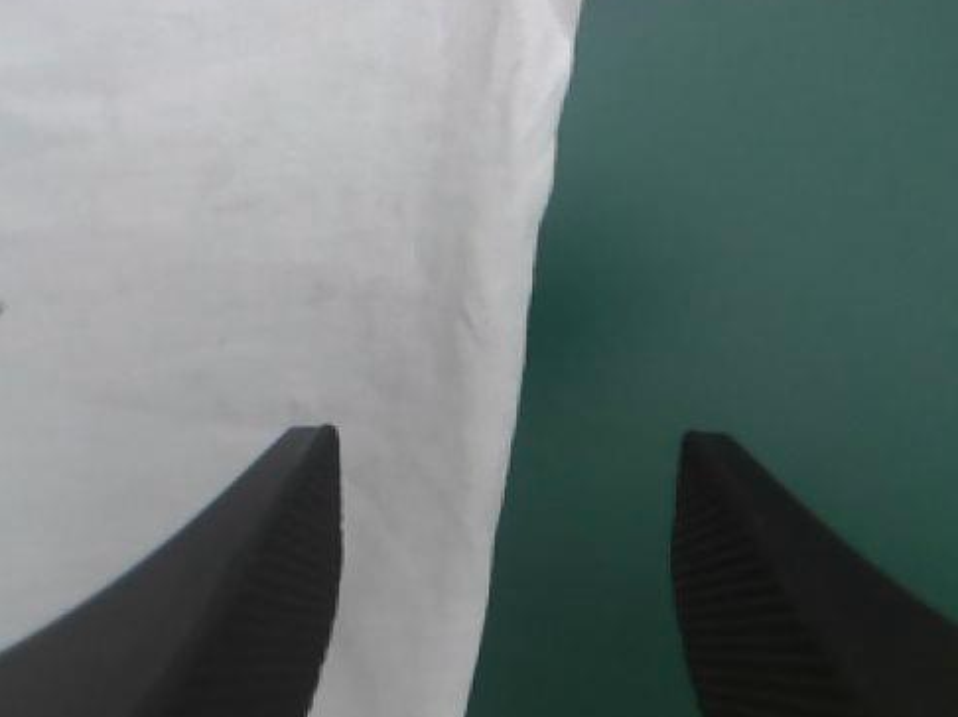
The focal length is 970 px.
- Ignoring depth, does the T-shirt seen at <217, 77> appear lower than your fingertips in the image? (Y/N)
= N
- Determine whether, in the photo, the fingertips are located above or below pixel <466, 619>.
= above
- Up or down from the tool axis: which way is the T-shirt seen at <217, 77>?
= up
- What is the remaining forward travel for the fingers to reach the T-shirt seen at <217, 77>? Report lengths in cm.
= 6
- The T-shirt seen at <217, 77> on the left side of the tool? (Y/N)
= Y
